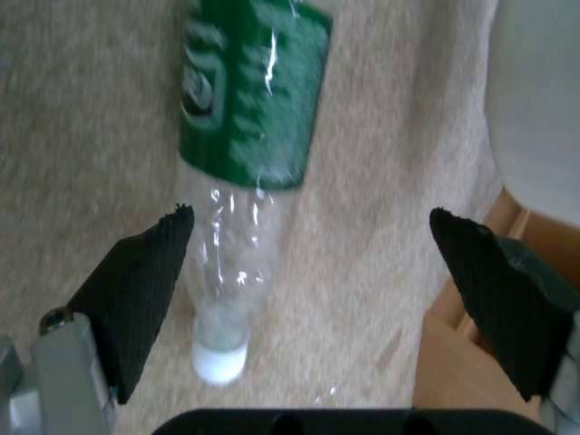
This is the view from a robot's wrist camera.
Q: In this picture, how far from the camera is the spot at [363, 55]? [inches] Leave out the unit.
A: 8.9
Q: does the spot at [215, 44] exceed 9in in distance from the camera
A: No
Q: Give the depth of the spot at [431, 292] relative to the camera. [inches] Leave out the unit.
A: 21.6
Q: What's the depth of the spot at [426, 74] in this frame? [inches] Leave out the unit.
A: 11.9
Q: How much further from the camera does the spot at [143, 397] appear to be than the spot at [185, 33]? [inches] Leave out the unit.
A: 1.7
Q: Using depth, how far is the spot at [58, 283] from the spot at [431, 292]? [inches] Leave out the unit.
A: 22.2
Q: Depth of the spot at [58, 283] from the viewer? [inches] Leave out the unit.
A: 5.1
